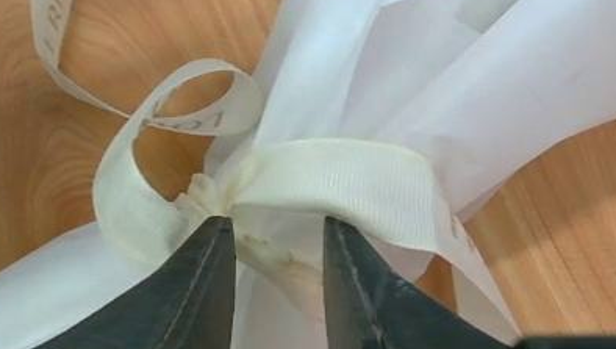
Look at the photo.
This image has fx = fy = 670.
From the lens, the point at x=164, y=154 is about 217 millimeters away.
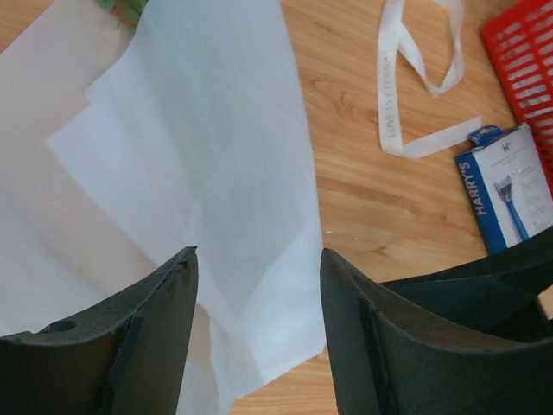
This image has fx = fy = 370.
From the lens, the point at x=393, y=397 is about 68 millimeters away.
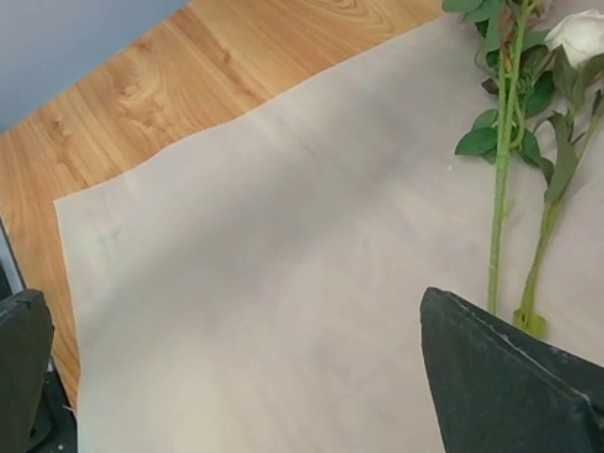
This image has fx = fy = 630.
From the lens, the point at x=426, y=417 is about 359 millimeters away.
